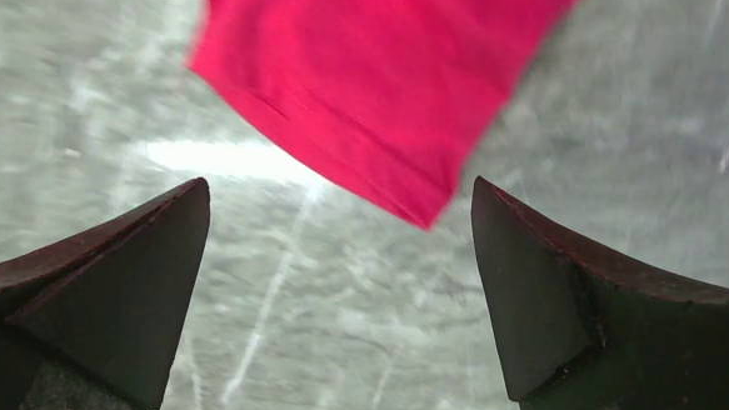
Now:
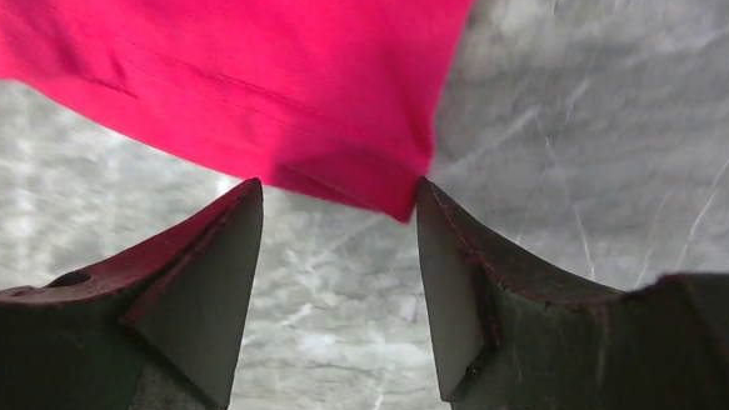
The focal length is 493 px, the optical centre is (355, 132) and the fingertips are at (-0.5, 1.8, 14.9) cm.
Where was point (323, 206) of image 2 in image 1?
[375, 215]
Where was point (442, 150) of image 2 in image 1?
[458, 188]
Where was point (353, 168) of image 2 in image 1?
[401, 192]
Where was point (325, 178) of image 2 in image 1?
[387, 192]
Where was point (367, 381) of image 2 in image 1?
[381, 355]
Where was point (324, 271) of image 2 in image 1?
[367, 263]
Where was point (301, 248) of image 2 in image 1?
[355, 244]
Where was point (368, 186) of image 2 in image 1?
[412, 203]
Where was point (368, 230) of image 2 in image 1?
[402, 236]
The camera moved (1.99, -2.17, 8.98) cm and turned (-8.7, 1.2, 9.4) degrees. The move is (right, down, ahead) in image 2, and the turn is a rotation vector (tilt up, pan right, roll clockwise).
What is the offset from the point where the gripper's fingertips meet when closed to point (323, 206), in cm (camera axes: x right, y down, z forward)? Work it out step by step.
Same point in image 1: (375, 215)
Lens distortion: small
With the camera's turn undone = (375, 215) rotated by (8.7, -1.2, -9.4) degrees = (372, 136)
Disparity in y = 136 - 206 = -70 px
Pixels from centre = 136 - 132 = 4 px
Depth = (focal length × move down - pixels from centre × move ahead) / disparity = (493 × (-2.17) - 4 × 8.98) / (-70) = (-1069.81 - 35.92) / (-70) = -1105.73 / (-70) = 15.8 cm
Right of the camera = (x - centre x) × depth / focal length = (323 - 355) × 15.8 / 493 = -1.0 cm
Down from the camera = (y - centre y) × depth / focal length = (206 - 132) × 15.8 / 493 = 2.4 cm
Offset = (right, down, depth) - fingertips = (-1.0, 2.4, 15.8) - (-0.5, 1.8, 14.9) = (-0.5, 0.6, 0.9) cm
Between the fingers? maybe
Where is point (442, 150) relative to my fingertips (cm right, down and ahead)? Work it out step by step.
Same point in image 1: (458, 188)
Lens distortion: small
With the camera's turn undone = (458, 188) rotated by (8.7, -1.2, -9.4) degrees = (449, 97)
Disparity in y = 97 - 150 = -53 px
Pixels from centre = 97 - 132 = -35 px
Depth = (focal length × move down - pixels from centre × move ahead) / disparity = (493 × (-2.17) - (-35) × 8.98) / (-53) = (-1069.81 - (-314.3)) / (-53) = -755.51 / (-53) = 14.3 cm
Right of the camera = (x - centre x) × depth / focal length = (442 - 355) × 14.3 / 493 = 2.5 cm
Down from the camera = (y - centre y) × depth / focal length = (150 - 132) × 14.3 / 493 = 0.5 cm
Offset = (right, down, depth) - fingertips = (2.5, 0.5, 14.3) - (-0.5, 1.8, 14.9) = (3.0, -1.3, -0.6) cm
Between the fingers? maybe
